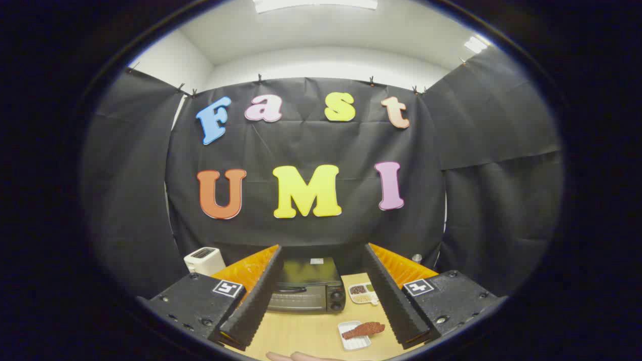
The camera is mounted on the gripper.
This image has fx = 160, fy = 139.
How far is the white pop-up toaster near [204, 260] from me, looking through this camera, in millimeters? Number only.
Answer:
483
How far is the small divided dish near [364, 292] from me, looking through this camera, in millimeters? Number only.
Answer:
494
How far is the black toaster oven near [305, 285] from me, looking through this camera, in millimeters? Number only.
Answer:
372
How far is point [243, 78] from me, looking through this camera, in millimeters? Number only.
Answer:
914
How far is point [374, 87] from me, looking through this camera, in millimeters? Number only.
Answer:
968
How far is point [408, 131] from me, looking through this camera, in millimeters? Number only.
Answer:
891
